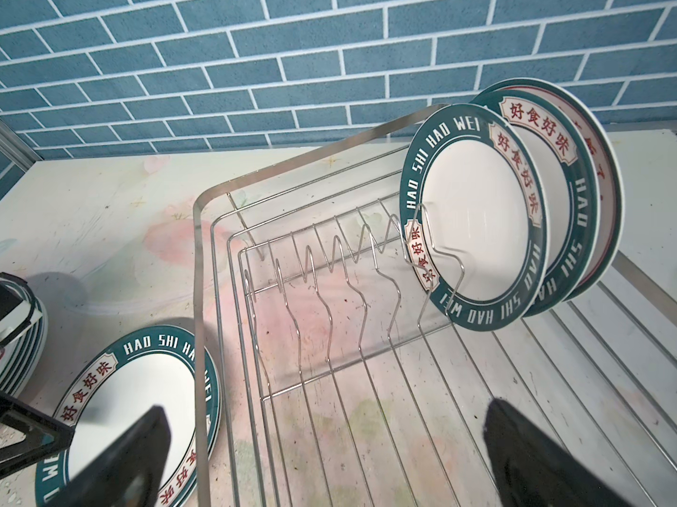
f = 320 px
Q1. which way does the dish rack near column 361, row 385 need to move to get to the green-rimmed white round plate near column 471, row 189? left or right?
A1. right

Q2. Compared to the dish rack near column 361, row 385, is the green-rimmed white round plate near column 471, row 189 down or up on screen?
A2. up

